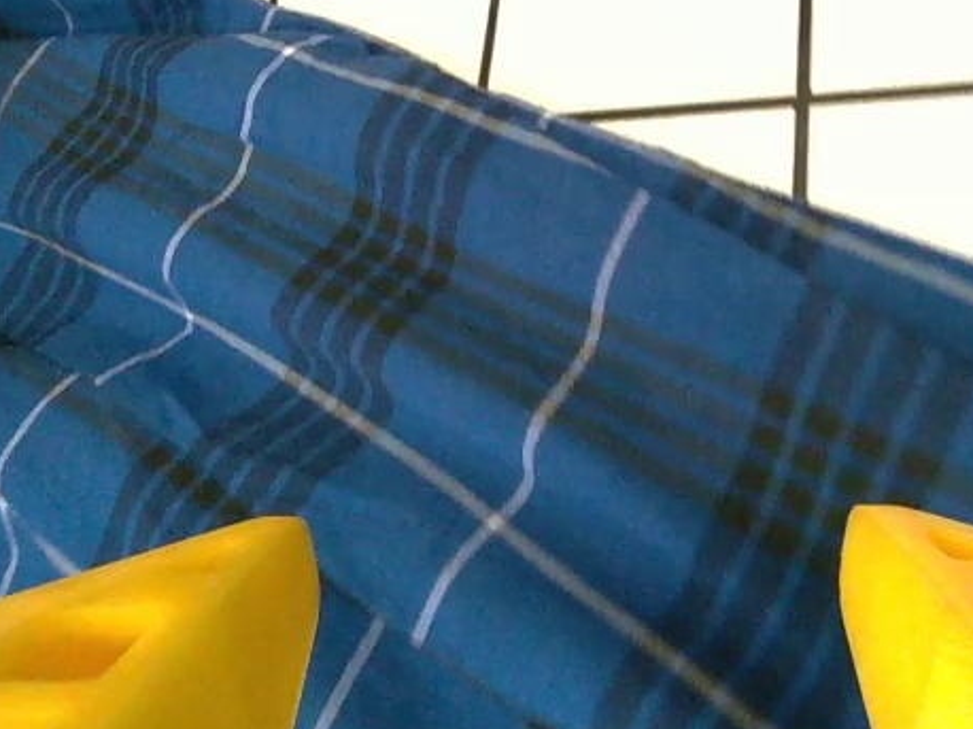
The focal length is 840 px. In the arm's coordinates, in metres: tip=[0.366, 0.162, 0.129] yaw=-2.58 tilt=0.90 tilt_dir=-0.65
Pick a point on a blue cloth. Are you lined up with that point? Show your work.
Blue cloth: pixel (228, 264)
Spot straight below the gripper: (763, 556)
Gap right in the picture ~ -0.152 m
Gap up in the picture ~ 0.086 m
Picture right, in the arm's axes = (cos(yaw), sin(yaw)) = (cos(-2.58), sin(-2.58)) = (-0.846, -0.533)
Picture up, in the arm's axes = (-sin(yaw), cos(yaw)) = (0.533, -0.846)
Move = gap right * picture right + gap up * picture up = -0.152 * (-0.846, -0.533) + 0.086 * (0.533, -0.846) = (0.174, 0.008) m
Goal = tip + move = (0.366, 0.162) + (0.174, 0.008) = (0.540, 0.170) m
Length of the move = sqrt(0.174**2 + 0.008**2) = 0.174 m
Lined up (within 0.02 m)? 0.174 >= 0.02, so no
